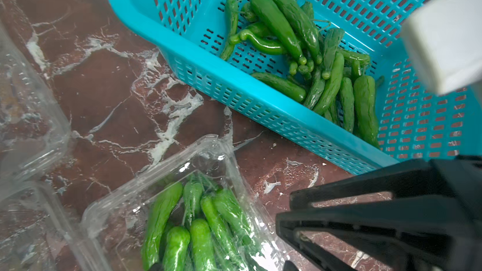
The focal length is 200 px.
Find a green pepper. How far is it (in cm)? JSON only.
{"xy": [295, 92], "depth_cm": 24.7}
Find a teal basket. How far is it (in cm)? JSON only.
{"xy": [431, 126], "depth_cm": 22.0}
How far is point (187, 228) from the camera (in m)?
0.192
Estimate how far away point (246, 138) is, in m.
0.249
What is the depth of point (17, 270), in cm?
18.3
